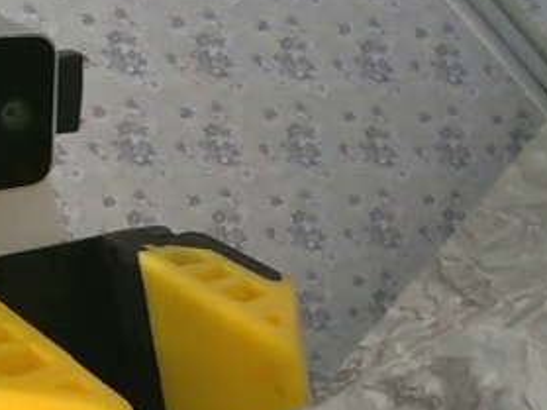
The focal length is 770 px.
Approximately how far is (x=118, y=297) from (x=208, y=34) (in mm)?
587

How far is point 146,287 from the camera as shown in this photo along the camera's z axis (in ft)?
0.670

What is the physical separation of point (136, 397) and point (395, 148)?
2.177 feet

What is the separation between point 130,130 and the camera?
2.449 ft

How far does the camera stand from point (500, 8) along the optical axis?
85.7 centimetres

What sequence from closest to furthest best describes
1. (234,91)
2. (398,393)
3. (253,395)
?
(253,395), (398,393), (234,91)

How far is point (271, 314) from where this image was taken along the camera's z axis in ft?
0.587

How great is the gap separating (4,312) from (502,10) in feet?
2.583

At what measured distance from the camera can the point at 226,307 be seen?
0.182 meters

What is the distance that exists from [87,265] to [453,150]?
708 mm

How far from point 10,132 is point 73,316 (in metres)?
0.054

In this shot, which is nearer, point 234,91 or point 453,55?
point 234,91

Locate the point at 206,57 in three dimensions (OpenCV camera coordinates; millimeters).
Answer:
(-68, -144, 771)

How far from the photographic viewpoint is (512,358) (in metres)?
0.610

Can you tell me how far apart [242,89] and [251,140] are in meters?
0.052

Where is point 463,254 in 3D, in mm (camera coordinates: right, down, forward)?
(176, 48, 763)

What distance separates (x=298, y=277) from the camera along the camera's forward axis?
0.820m

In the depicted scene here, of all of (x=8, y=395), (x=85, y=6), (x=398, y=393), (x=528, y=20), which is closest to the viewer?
(x=8, y=395)

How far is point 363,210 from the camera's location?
84.2 centimetres

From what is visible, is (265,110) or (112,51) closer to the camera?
(112,51)

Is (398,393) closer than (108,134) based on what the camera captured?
Yes

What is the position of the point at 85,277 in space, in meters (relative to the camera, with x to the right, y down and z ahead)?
(-0.054, 0.021, 0.213)

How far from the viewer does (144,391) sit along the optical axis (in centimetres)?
21.4
